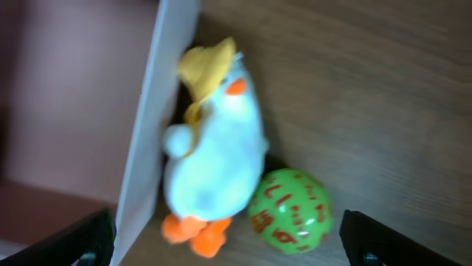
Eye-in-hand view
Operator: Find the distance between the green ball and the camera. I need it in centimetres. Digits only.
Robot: 16.4
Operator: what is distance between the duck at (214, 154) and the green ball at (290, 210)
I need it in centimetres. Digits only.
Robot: 6.5
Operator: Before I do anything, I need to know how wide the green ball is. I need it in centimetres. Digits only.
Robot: 5.8
